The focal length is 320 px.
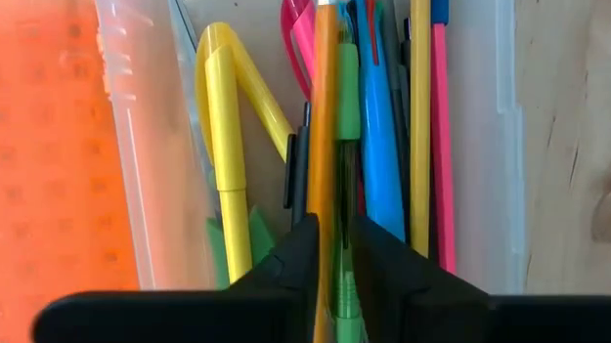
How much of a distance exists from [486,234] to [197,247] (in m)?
0.129

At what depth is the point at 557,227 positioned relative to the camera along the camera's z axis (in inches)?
5.51

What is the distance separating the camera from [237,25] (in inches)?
5.05

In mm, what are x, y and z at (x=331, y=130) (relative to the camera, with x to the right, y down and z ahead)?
(9, -14, 110)

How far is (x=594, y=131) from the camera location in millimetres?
135

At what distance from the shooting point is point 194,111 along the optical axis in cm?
13.3

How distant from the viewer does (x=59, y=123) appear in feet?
0.452

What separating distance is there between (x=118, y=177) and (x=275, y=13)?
0.098m

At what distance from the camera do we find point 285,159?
4.96 inches

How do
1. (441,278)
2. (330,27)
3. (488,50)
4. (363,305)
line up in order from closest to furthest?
(441,278), (363,305), (330,27), (488,50)

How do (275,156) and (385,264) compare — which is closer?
(385,264)

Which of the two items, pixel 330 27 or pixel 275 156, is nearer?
pixel 330 27

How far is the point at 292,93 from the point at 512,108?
0.313 feet

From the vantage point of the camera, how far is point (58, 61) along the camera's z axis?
0.136 meters

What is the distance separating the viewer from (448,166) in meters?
0.128

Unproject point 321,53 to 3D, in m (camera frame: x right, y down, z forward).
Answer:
(0.005, -0.040, 0.109)

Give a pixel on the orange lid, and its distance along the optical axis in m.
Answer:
(54, 144), 0.138 m

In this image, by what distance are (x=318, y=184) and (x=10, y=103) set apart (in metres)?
0.137
